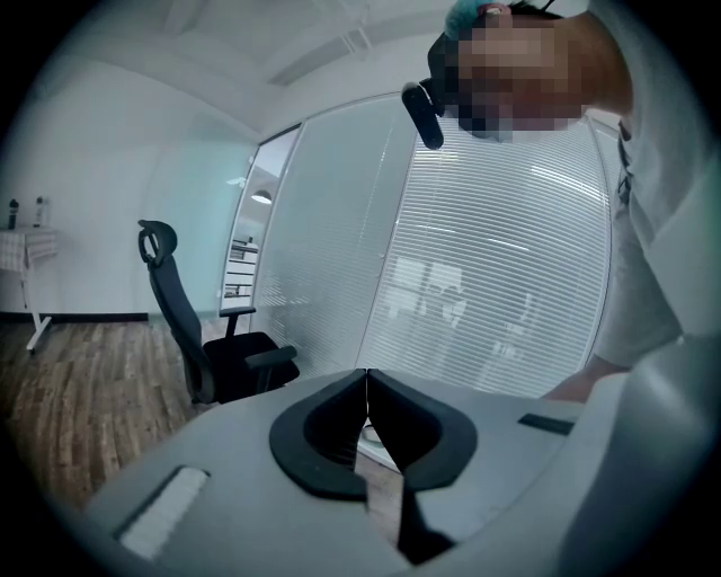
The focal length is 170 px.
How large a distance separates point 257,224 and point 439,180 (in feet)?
8.007

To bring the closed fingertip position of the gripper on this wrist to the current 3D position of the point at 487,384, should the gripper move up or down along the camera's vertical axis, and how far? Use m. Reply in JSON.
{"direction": "down", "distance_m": 0.384}

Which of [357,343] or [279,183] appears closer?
[357,343]

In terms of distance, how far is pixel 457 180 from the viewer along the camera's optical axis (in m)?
0.680

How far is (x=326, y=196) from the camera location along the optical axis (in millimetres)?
1044

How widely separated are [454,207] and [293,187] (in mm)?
1200

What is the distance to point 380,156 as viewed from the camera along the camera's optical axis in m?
0.869

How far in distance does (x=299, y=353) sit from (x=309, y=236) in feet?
2.707

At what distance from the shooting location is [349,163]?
38.10 inches

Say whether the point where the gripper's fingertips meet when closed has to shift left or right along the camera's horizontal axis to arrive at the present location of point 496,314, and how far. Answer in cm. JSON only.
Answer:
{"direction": "right", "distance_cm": 56.2}

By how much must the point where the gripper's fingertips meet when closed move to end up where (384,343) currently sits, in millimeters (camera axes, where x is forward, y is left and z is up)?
(720, -108, -228)

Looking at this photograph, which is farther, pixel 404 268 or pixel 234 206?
pixel 234 206

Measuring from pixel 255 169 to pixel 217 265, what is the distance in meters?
1.425

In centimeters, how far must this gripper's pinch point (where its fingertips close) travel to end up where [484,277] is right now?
74.4

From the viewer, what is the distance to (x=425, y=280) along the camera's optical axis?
0.754 metres

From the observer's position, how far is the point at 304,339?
1098 millimetres

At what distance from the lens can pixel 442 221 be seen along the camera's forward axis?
72.1cm

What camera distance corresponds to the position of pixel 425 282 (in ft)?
2.479

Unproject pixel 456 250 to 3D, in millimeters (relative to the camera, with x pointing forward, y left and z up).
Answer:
(692, -424, 165)

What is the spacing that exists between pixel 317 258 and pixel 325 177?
59.0 cm

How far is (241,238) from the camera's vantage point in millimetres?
2106

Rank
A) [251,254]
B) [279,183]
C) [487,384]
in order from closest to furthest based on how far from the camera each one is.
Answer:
[487,384], [279,183], [251,254]

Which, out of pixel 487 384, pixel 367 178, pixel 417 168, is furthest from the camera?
pixel 367 178

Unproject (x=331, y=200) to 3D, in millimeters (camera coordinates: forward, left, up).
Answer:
(1020, 194, 568)

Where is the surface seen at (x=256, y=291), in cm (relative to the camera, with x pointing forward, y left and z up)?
(139.5, 95.4, -3.4)

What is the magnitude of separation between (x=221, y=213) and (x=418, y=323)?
2.473 meters
